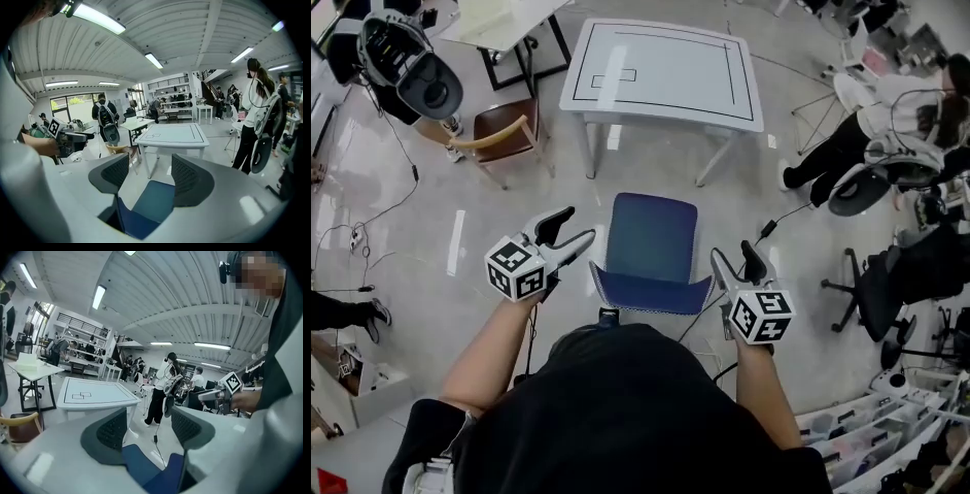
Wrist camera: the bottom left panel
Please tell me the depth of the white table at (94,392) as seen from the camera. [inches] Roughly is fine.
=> It's 26 in away.
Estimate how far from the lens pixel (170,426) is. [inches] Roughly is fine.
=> Maybe 64 in.
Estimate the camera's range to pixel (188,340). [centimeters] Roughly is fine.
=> Looks like 304 cm.
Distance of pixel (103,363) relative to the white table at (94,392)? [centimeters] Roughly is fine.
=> It comes to 313 cm.
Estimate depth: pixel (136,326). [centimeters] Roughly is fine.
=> 290 cm from the camera.
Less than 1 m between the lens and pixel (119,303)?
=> nope
